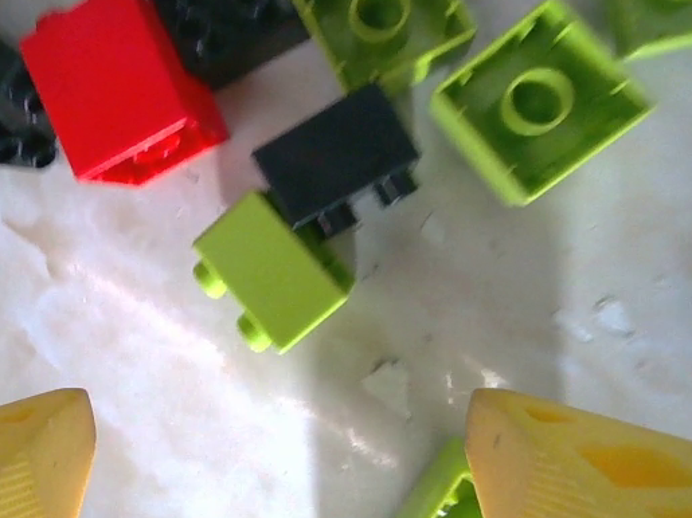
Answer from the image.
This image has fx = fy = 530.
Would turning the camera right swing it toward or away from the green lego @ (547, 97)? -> toward
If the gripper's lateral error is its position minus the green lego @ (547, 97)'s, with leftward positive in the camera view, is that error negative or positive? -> positive
